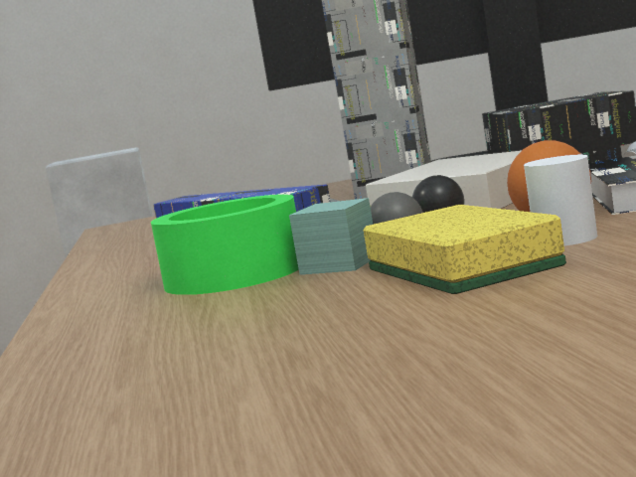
How much distance lies between the cylinder at (563, 195) and the sponge at (465, 246), point to point?
[A] 172 mm [B] 103 mm [C] 288 mm
=> [B] 103 mm
The cylinder at (563, 195) is how far from the camera?
[A] 554 mm [B] 266 mm [C] 127 mm [D] 61 mm
=> [A] 554 mm
Determine whether the sponge at (465, 246) or the cube at (331, 236) is closer to the camera.
[A] the cube [B] the sponge
=> [B] the sponge
what depth is the surface at (327, 51) at
[A] 1048 mm [B] 2053 mm
=> [A] 1048 mm
What distance is the surface at (382, 113) from the camera at?
[A] 875 mm [B] 574 mm
=> [A] 875 mm
